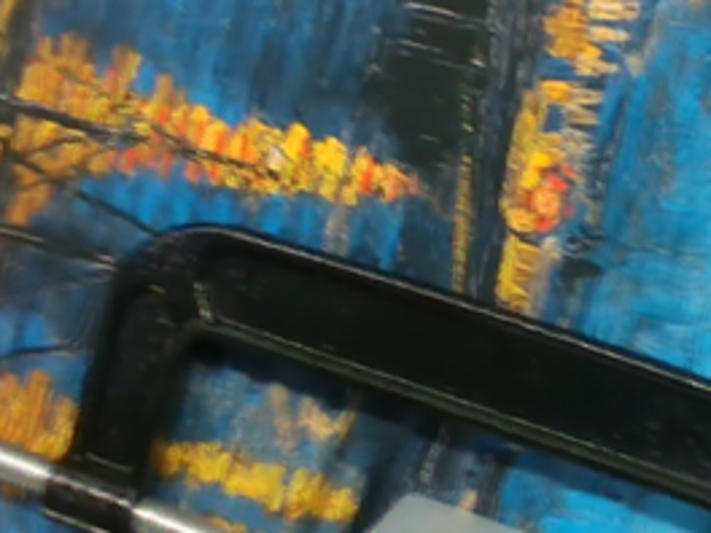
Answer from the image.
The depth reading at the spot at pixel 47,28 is 505 millimeters.
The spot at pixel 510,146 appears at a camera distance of 460 millimeters.
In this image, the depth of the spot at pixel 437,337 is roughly 462 millimeters.
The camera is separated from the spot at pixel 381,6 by 467 millimeters.
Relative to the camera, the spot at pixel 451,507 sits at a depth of 479 millimeters.
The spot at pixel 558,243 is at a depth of 458 millimeters.
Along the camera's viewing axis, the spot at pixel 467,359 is 460 millimeters out.
